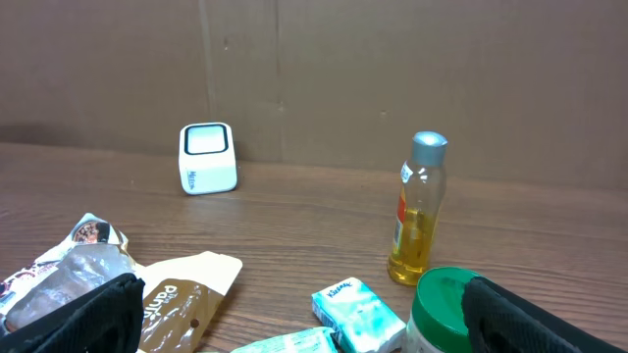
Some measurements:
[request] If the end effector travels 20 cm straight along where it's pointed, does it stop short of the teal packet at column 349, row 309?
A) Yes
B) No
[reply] B) No
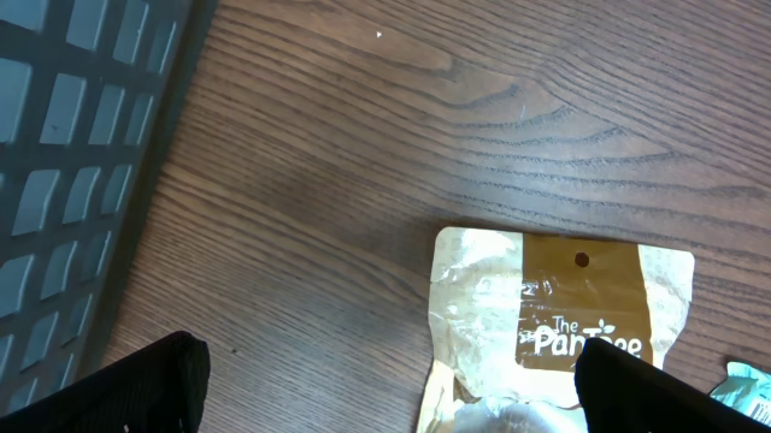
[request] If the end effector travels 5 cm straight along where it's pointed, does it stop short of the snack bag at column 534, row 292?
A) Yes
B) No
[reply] A) Yes
